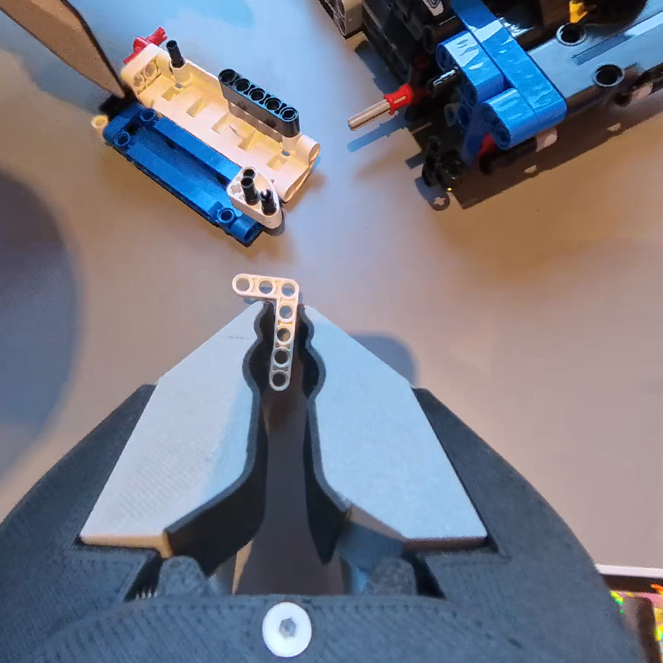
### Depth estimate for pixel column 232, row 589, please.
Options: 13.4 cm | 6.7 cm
13.4 cm

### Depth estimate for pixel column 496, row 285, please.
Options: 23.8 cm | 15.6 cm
15.6 cm

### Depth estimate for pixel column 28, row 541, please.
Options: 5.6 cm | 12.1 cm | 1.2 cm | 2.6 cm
5.6 cm

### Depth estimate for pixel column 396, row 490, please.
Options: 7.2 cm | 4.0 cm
7.2 cm

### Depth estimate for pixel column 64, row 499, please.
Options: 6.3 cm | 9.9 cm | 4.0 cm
6.3 cm

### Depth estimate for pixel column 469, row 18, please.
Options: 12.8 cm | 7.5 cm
12.8 cm

